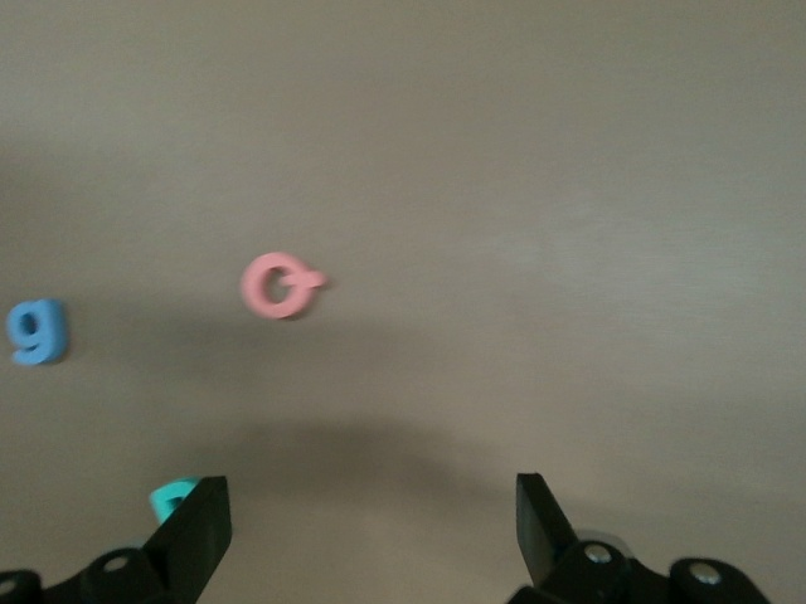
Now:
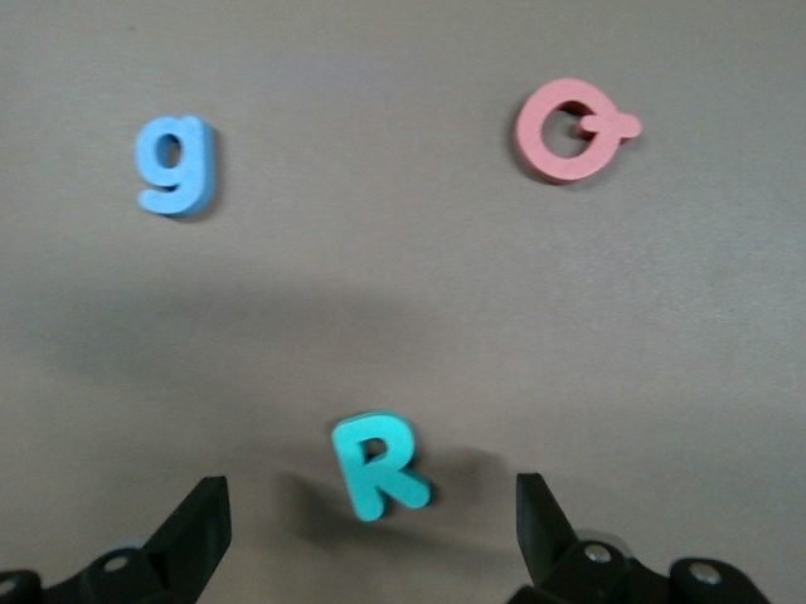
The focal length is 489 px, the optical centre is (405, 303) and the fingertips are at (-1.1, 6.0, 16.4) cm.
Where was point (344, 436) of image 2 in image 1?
[158, 496]
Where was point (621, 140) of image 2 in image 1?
[312, 288]
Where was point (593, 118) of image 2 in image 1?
[292, 276]
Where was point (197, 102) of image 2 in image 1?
[41, 291]
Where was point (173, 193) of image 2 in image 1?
[35, 350]
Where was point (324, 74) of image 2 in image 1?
[121, 263]
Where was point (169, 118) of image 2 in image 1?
[26, 303]
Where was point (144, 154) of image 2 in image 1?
[12, 329]
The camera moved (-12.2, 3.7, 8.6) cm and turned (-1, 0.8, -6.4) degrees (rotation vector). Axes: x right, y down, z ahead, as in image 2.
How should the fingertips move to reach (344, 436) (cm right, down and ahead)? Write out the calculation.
In image 1: (158, 496)
Lens distortion: small
Corrected for the turn = (158, 496) rotated by (1, -0.8, 6.4) degrees = (131, 459)
Disparity in x = 131 - 344 = -213 px
Pixels from centre = 131 - 405 = -274 px
Depth = (focal length × move right - pixels from centre × move ahead) / disparity = (489 × (-12.2) - (-274) × 8.6) / (-213) = (-5965.8 - (-2356.4)) / (-213) = -3609.4 / (-213) = 16.9 cm
Right of the camera = (x - centre x) × depth / focal length = (344 - 405) × 16.9 / 489 = -2.1 cm
Down from the camera = (y - centre y) × depth / focal length = (436 - 303) × 16.9 / 489 = 4.6 cm
From the fingertips = (right, down, depth) - fingertips = (-2.1, 4.6, 16.9) - (-1.1, 6.0, 16.4) = (-1.0, -1.4, 0.5) cm
Between the fingers? maybe
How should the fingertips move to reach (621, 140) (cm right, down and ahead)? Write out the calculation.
In image 1: (312, 288)
Lens distortion: small
Corrected for the turn = (312, 288) rotated by (1, -0.8, 6.4) degrees = (308, 269)
Disparity in x = 308 - 621 = -313 px
Pixels from centre = 308 - 405 = -97 px
Depth = (focal length × move right - pixels from centre × move ahead) / disparity = (489 × (-12.2) - (-97) × 8.6) / (-313) = (-5965.8 - (-834.2)) / (-313) = -5131.6 / (-313) = 16.4 cm
Right of the camera = (x - centre x) × depth / focal length = (621 - 405) × 16.4 / 489 = 7.2 cm
Down from the camera = (y - centre y) × depth / focal length = (140 - 303) × 16.4 / 489 = -5.5 cm
From the fingertips = (right, down, depth) - fingertips = (7.2, -5.5, 16.4) - (-1.1, 6.0, 16.4) = (8.3, -11.5, 0.0) cm
Between the fingers? no
